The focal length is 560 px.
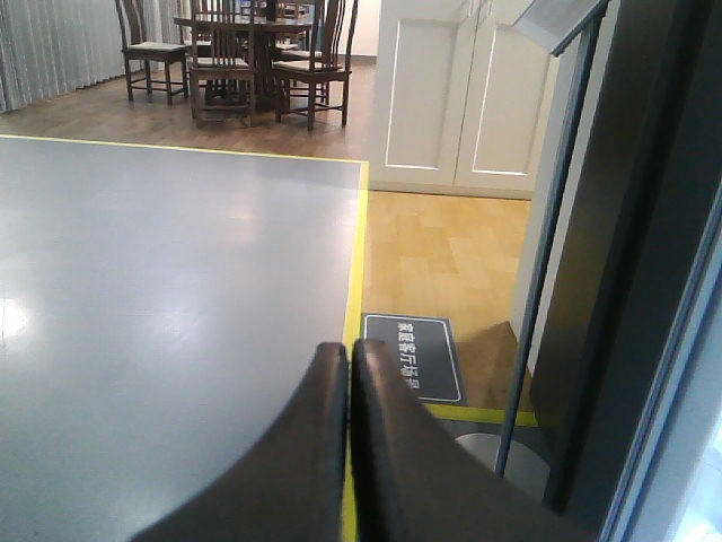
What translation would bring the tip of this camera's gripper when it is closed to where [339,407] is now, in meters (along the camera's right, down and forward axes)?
(-0.001, -0.008, -0.042)

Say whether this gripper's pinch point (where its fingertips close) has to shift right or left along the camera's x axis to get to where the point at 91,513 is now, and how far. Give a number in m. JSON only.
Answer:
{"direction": "left", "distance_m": 0.533}

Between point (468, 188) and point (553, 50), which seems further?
point (468, 188)

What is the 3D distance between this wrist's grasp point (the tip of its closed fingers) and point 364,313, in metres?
1.805

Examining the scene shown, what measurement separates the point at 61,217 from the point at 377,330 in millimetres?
1702

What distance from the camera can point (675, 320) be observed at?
1.339 ft

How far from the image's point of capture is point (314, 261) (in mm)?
2314

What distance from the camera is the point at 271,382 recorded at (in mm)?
1555

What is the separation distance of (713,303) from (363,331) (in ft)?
4.724

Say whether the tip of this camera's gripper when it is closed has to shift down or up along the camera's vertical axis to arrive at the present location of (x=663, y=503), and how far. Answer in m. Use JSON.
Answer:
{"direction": "down", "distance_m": 0.181}

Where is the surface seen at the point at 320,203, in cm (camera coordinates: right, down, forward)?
(-13.5, -22.6, 295.3)

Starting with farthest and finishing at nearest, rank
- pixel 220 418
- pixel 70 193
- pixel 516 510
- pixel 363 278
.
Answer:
1. pixel 70 193
2. pixel 363 278
3. pixel 220 418
4. pixel 516 510

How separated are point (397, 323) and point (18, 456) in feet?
3.610

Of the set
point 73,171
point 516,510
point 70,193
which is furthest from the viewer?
point 73,171

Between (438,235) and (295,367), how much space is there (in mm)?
1168

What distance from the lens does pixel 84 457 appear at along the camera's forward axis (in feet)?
4.323

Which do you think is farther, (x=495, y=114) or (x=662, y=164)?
(x=495, y=114)

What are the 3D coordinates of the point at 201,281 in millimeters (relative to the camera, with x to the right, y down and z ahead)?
(-549, 133, 2122)

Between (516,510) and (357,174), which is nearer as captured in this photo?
(516,510)

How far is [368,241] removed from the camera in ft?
8.231

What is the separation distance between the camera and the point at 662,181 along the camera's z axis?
0.397 meters

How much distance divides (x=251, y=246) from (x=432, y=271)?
0.788 metres

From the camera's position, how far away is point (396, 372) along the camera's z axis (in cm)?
10.8

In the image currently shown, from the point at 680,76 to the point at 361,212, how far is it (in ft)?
8.121

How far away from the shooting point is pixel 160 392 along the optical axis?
1.540m

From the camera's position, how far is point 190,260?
2.283m

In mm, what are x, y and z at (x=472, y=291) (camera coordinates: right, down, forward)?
(470, 169, 2094)
